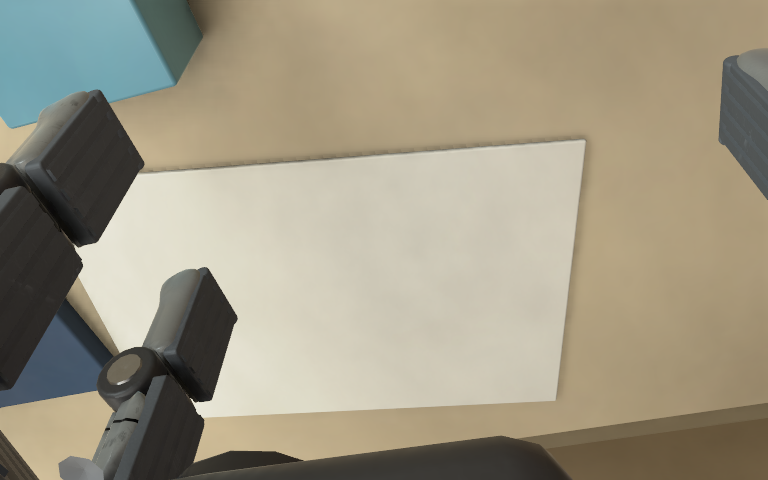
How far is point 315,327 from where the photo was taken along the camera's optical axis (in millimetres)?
426

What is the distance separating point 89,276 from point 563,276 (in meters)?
0.289

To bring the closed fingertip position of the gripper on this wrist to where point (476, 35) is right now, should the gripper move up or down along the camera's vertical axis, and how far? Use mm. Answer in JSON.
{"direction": "up", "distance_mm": 76}

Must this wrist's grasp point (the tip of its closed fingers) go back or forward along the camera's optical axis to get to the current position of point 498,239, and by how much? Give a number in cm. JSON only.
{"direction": "forward", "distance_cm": 22.3}

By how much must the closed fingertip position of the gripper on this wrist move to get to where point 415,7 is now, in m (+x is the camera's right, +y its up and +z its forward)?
(0.004, 0.086, 0.140)

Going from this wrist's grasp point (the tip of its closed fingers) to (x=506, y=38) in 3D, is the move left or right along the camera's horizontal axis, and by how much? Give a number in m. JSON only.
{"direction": "right", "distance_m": 0.046}

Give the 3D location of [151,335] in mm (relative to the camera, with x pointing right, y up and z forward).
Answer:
(-57, -23, 159)

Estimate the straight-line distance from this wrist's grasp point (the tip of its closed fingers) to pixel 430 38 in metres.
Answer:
0.168

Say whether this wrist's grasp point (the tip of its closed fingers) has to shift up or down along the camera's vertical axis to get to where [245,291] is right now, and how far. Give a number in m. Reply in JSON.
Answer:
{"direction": "down", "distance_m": 0.050}

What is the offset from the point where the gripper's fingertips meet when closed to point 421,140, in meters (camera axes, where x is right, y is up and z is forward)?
(0.009, 0.033, 0.185)

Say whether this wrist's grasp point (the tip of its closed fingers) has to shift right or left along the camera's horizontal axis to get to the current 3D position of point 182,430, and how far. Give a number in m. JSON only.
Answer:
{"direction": "left", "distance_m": 0.056}

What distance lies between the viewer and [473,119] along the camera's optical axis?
32.9cm

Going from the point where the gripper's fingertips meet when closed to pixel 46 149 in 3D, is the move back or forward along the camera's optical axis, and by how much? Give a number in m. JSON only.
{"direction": "back", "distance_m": 0.029}

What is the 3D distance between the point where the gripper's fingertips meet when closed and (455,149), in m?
0.190

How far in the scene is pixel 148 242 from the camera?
38.1cm

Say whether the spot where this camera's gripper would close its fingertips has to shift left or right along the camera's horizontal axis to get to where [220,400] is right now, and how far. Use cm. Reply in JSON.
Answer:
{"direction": "left", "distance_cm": 13.0}

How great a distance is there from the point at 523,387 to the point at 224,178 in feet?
0.841

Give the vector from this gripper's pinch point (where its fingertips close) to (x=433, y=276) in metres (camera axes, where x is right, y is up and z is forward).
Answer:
(0.020, -0.040, 0.242)

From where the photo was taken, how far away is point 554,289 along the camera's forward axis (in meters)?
0.401

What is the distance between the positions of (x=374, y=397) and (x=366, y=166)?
7.85 inches
